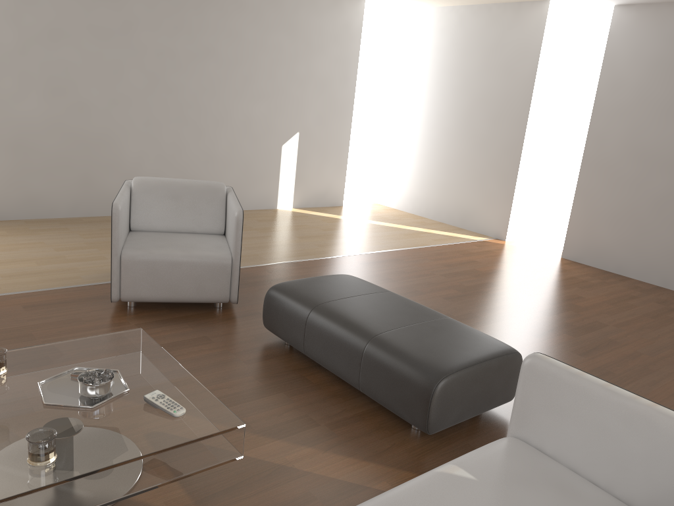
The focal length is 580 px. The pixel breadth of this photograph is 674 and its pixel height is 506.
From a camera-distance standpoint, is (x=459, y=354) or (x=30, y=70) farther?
(x=30, y=70)

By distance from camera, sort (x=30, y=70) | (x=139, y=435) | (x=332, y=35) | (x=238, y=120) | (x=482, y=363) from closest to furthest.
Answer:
1. (x=139, y=435)
2. (x=482, y=363)
3. (x=30, y=70)
4. (x=238, y=120)
5. (x=332, y=35)

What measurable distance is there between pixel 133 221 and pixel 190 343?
1170 mm

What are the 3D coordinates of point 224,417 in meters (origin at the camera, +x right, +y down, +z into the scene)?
(-0.38, 0.55, 1.96)

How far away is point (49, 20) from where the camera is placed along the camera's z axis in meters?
5.07

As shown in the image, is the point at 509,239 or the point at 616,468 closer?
the point at 616,468

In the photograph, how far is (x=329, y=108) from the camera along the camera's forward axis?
7242 millimetres

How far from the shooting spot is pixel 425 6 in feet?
23.8

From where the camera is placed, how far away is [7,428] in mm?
1775

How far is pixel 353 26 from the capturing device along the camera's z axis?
7.14 meters

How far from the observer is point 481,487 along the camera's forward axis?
161cm

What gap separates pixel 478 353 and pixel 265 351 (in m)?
1.18

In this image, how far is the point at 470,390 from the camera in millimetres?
2535

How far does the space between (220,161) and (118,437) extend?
4.99 m

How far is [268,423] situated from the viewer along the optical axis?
2.50 metres

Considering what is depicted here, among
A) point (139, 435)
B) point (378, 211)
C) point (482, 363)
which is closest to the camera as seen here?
point (139, 435)

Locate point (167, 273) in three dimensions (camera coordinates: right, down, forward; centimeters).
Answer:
(-102, 12, 351)

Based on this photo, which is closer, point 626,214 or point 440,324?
point 440,324

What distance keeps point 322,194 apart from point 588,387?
237 inches

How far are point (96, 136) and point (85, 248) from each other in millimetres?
1409

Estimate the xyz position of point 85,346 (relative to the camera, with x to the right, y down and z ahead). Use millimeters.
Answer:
(-1020, 377, 2364)

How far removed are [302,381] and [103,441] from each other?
126cm

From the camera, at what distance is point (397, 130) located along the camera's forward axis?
7.89m
